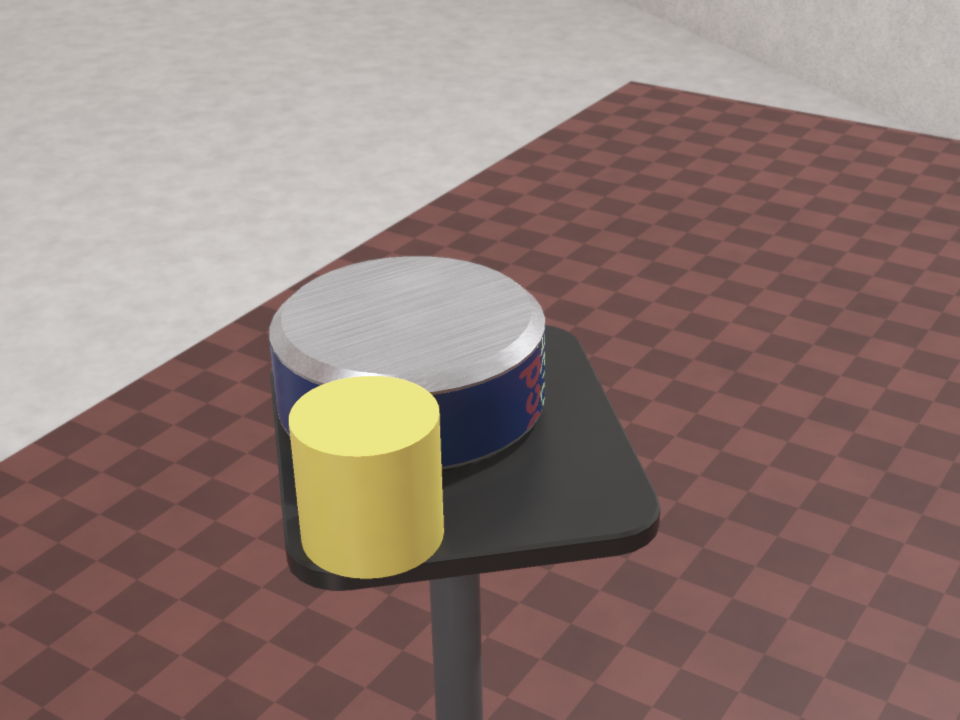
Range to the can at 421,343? 396 millimetres
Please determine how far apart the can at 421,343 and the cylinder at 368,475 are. 65 millimetres
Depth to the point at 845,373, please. 854 millimetres
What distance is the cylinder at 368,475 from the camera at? 341 millimetres
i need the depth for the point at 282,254 2805 millimetres
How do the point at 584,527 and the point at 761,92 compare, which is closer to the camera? the point at 584,527
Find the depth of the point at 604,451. 408 millimetres
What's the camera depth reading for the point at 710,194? 1104 millimetres
